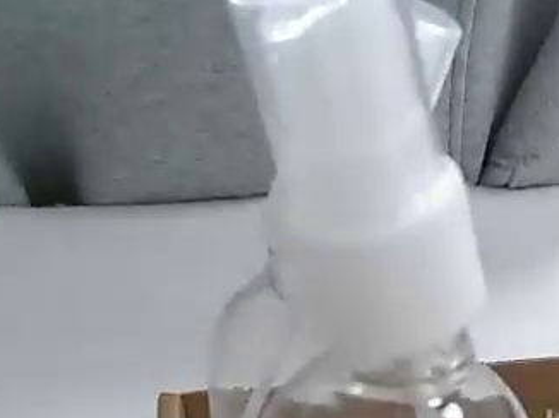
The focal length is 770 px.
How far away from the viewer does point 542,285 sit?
0.344 meters

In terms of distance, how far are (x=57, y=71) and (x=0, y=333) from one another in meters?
0.108

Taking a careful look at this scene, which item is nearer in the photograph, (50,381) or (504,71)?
(50,381)

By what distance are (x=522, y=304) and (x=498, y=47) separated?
4.73 inches

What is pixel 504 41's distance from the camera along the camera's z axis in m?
0.360

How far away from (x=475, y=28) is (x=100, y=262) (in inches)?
7.81

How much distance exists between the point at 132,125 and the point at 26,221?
3.11 inches

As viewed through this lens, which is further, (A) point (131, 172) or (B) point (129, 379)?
(A) point (131, 172)

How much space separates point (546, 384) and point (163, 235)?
22.1 cm

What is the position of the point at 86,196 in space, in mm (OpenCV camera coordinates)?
(-91, -5, 385)

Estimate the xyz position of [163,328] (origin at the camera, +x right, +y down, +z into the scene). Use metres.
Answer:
(-0.046, 0.048, 0.314)

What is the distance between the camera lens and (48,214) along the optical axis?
0.395 meters

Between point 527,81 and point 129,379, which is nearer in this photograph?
point 129,379

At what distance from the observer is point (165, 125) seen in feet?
1.163

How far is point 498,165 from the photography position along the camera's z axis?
16.20 inches

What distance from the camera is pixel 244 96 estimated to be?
34.8 centimetres

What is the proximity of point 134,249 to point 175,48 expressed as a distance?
9.6 centimetres

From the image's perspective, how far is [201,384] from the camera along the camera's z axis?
28.2 centimetres

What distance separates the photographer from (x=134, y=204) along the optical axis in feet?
1.324

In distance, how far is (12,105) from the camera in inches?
13.47

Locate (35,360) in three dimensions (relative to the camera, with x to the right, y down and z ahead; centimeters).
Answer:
(-9.0, 5.7, 29.5)
